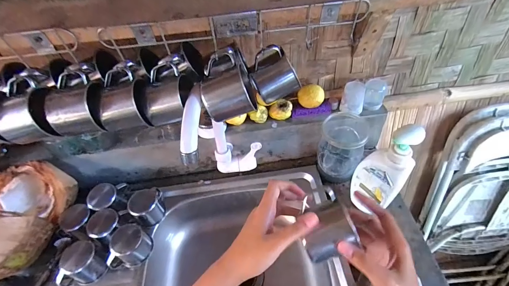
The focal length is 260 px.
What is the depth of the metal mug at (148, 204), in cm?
60.6
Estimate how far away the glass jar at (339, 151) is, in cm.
61.3
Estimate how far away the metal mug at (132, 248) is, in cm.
54.8
